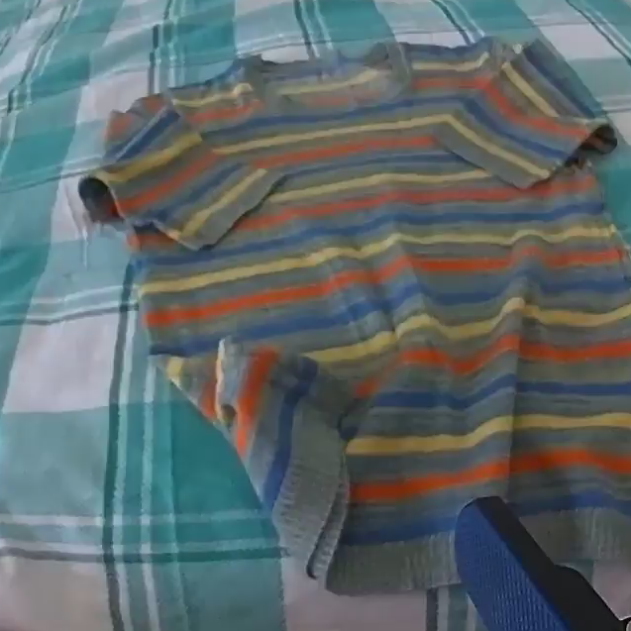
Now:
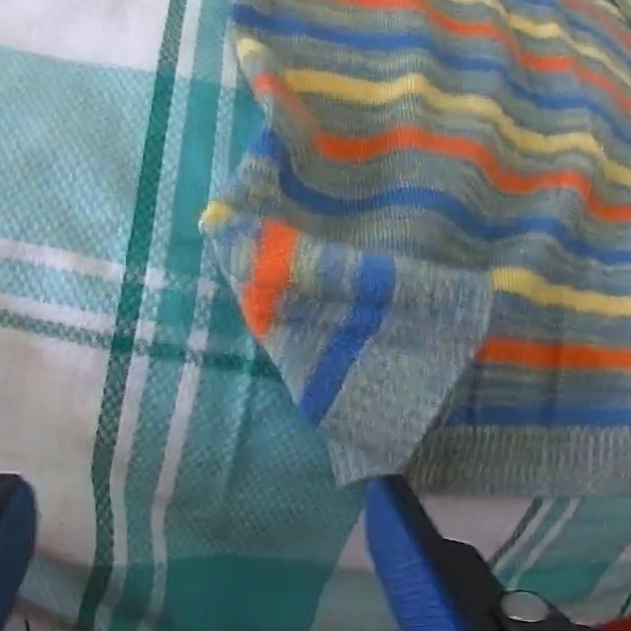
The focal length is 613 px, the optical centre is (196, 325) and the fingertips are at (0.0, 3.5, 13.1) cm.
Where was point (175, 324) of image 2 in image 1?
[132, 543]
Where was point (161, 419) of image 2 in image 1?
[141, 595]
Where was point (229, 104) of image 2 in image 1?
[151, 414]
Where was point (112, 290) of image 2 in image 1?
[98, 532]
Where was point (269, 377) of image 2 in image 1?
[190, 560]
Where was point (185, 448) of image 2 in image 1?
[159, 611]
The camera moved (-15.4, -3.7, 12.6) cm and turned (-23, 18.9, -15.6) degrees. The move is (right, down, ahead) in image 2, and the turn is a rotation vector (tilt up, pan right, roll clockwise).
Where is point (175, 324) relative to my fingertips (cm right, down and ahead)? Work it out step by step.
Match in image 1: (132, 543)
Lens distortion: small
Corrected for the turn = (132, 543) rotated by (23, -18.9, 15.6) degrees = (-106, 243)
Parallax in x = -106 − 175 = -281 px
Pixels from centre = -106 − 196 = -302 px
Depth = (focal length × move right − pixels from centre × move ahead) ÷ parallax = (613 × (-15.4) − (-302) × 12.6) ÷ (-281) = (-9440.2 − (-3805.2)) ÷ (-281) = -5635 ÷ (-281) = 20.1 cm
Right of the camera = (x − centre x) × depth ÷ focal length = (175 − 196) × 20.1 ÷ 613 = -0.7 cm
Down from the camera = (y − centre y) × depth ÷ focal length = (324 − 325) × 20.1 ÷ 613 = 0.0 cm
From the fingertips = (right, down, depth) − fingertips = (-0.7, 0.0, 20.1) − (0.0, 3.5, 13.1) = (-0.7, -3.5, 7.0) cm
Between the fingers? no
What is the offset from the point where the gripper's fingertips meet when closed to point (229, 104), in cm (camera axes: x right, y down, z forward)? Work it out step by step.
Match in image 1: (151, 414)
Lens distortion: small
Corrected for the turn = (151, 414) rotated by (23, -18.9, 15.6) degrees = (-60, 113)
Parallax in x = -60 − 229 = -289 px
Pixels from centre = -60 − 196 = -256 px
Depth = (focal length × move right − pixels from centre × move ahead) ÷ parallax = (613 × (-15.4) − (-256) × 12.6) ÷ (-289) = (-9440.2 − (-3225.6)) ÷ (-289) = -6214.6 ÷ (-289) = 21.5 cm
Right of the camera ≈ 1.2 cm
Down from the camera ≈ -8.1 cm
From the fingertips = (right, down, depth) − fingertips = (1.2, -8.1, 21.5) − (0.0, 3.5, 13.1) = (1.2, -11.6, 8.4) cm
Between the fingers? no
